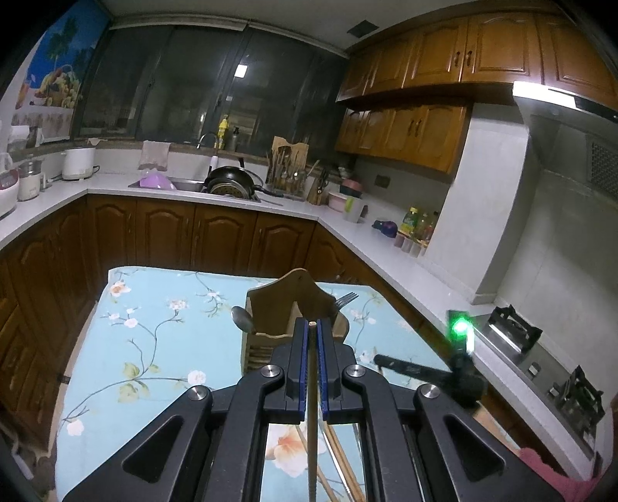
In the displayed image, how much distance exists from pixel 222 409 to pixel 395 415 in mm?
51

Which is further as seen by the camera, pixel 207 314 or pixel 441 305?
pixel 441 305

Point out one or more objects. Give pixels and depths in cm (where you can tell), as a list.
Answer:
- light blue flowered cloth [155,309]: 41.0 cm
- wooden chopstick [312,390]
- spoon [241,319]
- stove [514,332]
- fork [346,299]
- white counter [235,203]: 111.1 cm

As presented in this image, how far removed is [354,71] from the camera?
1.43 m

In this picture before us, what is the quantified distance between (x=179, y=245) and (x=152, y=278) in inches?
26.76

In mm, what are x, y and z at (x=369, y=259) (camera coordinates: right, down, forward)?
(237, -40, 1011)

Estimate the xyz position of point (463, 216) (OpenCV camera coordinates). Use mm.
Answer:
(693, -245, 956)

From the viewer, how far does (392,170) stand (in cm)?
165.7

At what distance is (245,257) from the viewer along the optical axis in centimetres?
122.9

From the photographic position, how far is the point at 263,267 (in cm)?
128.1

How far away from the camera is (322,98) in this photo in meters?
1.62

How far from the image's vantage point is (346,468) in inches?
9.75

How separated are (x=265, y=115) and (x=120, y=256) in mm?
1357

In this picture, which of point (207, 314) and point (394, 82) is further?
point (394, 82)

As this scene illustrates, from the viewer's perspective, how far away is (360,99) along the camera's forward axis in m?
1.43

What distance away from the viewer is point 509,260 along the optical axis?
893mm

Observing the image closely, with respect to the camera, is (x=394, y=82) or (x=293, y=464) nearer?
(x=293, y=464)

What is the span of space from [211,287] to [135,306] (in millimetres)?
195
